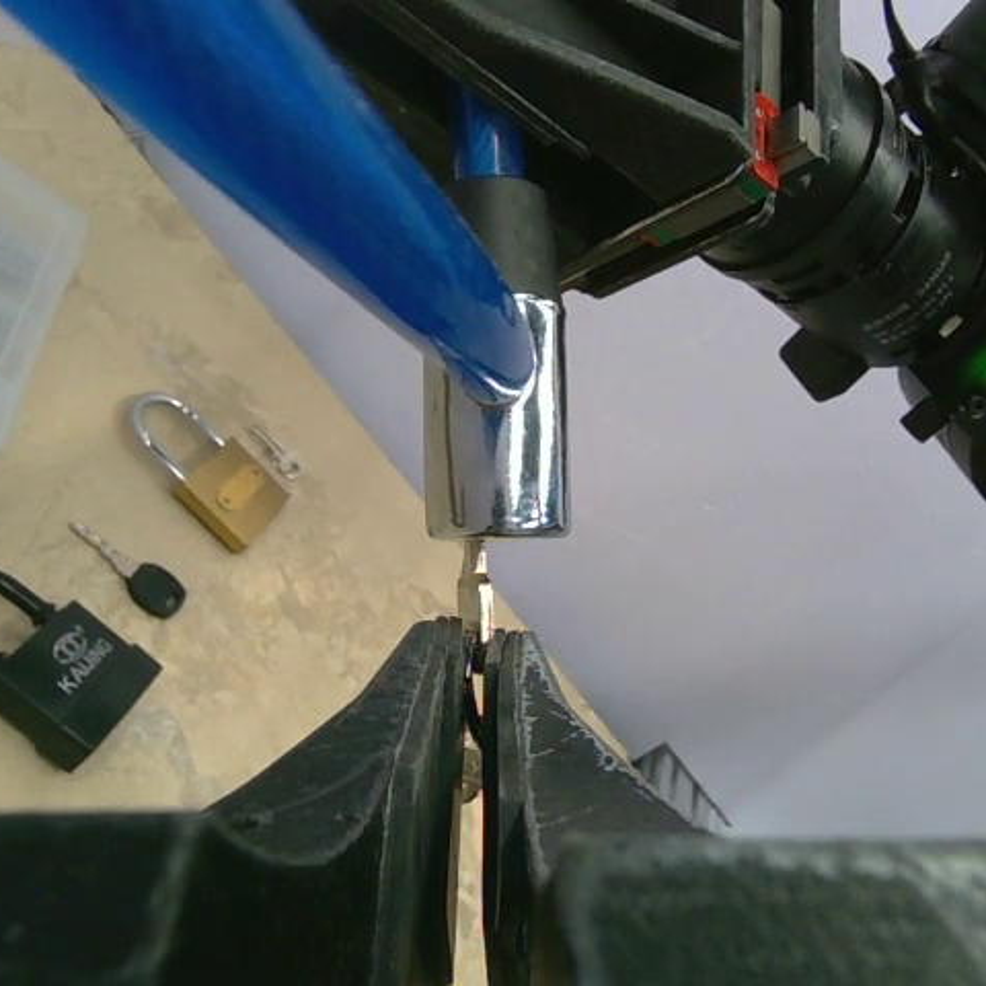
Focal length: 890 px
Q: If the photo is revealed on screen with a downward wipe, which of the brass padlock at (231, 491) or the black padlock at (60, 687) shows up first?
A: the brass padlock
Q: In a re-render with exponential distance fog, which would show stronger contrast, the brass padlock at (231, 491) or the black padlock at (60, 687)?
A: the black padlock
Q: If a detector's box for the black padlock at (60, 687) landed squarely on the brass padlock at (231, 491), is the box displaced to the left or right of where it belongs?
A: right
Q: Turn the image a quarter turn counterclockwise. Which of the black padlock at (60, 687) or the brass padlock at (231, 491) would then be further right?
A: the black padlock
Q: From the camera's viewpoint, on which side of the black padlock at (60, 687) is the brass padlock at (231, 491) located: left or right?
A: right
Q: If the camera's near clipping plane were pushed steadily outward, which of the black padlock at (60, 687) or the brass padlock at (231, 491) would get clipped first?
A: the black padlock
